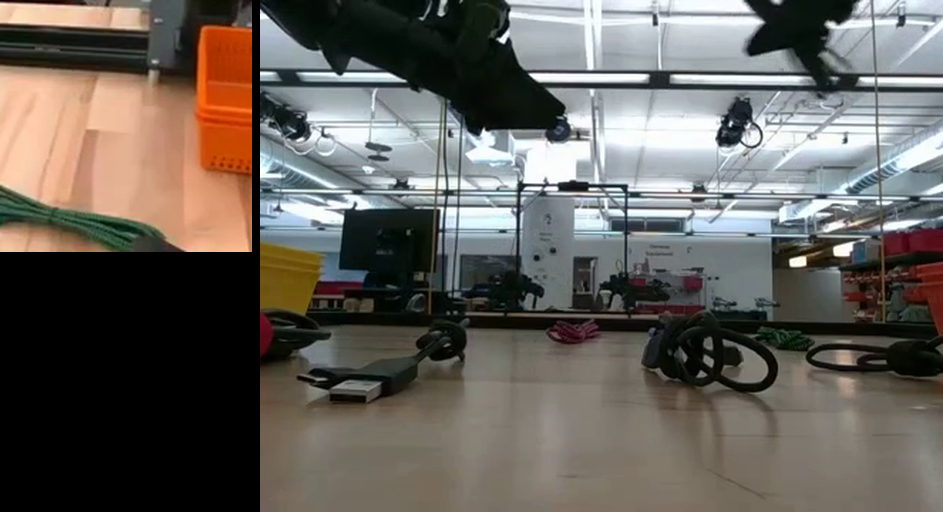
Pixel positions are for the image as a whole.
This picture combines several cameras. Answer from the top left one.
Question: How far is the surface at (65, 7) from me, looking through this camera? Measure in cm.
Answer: Around 76.9 cm.

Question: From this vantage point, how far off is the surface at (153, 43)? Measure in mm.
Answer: 631 mm, roughly.

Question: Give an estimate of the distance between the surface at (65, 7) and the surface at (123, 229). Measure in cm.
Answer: It comes to 44.0 cm.

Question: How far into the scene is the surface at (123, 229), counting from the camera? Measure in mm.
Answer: Somewhere near 413 mm.

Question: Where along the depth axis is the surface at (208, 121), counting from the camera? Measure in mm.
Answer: 466 mm, roughly.

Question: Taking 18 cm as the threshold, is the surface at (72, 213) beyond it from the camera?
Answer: yes

